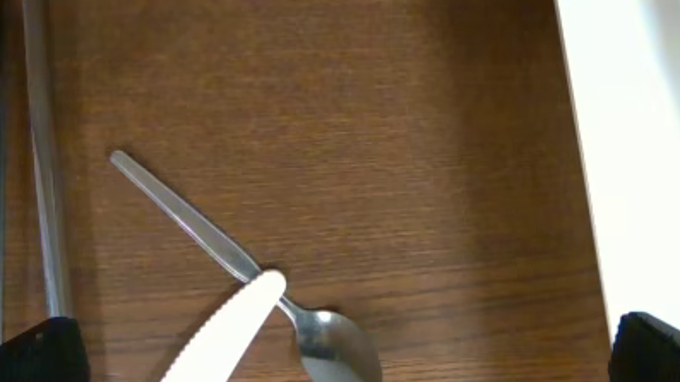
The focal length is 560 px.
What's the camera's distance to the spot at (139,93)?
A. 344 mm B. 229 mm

B. 229 mm

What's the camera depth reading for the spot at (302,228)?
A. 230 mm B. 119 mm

A. 230 mm

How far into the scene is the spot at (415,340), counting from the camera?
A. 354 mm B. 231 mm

B. 231 mm

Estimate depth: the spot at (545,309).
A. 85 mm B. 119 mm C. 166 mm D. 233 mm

D. 233 mm

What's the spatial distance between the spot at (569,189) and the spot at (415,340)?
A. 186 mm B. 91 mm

B. 91 mm

